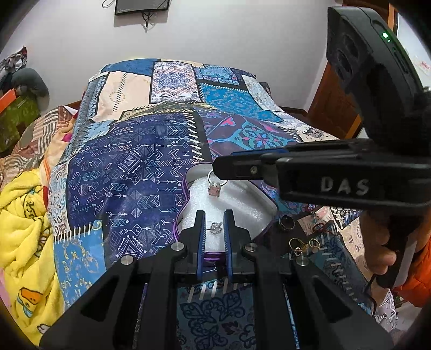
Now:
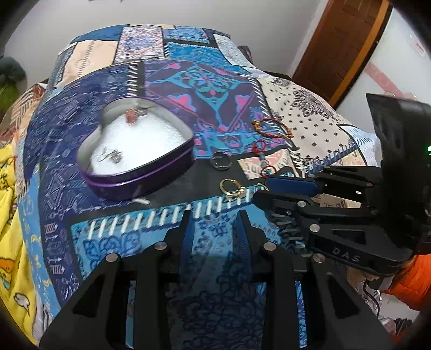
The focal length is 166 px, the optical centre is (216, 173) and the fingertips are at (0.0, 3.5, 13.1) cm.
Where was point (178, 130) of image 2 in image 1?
[262, 205]
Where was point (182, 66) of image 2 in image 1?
[236, 122]
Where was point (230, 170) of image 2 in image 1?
[294, 230]
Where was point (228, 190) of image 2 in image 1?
[294, 247]
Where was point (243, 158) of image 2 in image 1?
[300, 217]
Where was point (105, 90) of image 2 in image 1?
[167, 143]
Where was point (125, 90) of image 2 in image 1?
[188, 146]
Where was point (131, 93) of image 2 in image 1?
[196, 151]
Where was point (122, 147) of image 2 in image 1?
[217, 219]
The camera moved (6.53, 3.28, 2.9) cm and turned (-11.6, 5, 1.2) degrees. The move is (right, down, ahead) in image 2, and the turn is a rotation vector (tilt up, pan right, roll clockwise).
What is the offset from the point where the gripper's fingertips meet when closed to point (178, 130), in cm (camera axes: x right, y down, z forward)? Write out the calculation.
Same point in image 1: (262, 205)
Lens distortion: small
Corrected for the turn = (262, 205) rotated by (11.6, -5, -1.2) degrees = (246, 170)
Disparity in x = 246 - 178 = 68 px
Pixels from centre = 246 - 216 = 30 px
Depth = (focal length * move right - pixels from centre * move ahead) / disparity = (166 * 6.53 - 30 * 2.9) / 68 = (1083.98 - 87) / 68 = 996.98 / 68 = 14.7 cm
Right of the camera ~ -3.5 cm
Down from the camera ~ -3.9 cm
From the fingertips = (right, down, depth) - fingertips = (-3.5, -3.9, 14.7) - (0.0, 3.5, 13.1) = (-3.5, -7.4, 1.6) cm
Would closing now pinch that exact spot? no
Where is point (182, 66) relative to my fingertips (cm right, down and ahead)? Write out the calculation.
Same point in image 1: (236, 122)
Lens distortion: too large to triangulate
Depth ~ 22.8 cm
Right of the camera ~ -5.6 cm
Down from the camera ~ -17.7 cm
From the fingertips = (right, down, depth) - fingertips = (-5.6, -17.7, 22.8) - (0.0, 3.5, 13.1) = (-5.6, -21.2, 9.7) cm
Would closing now pinch that exact spot? no
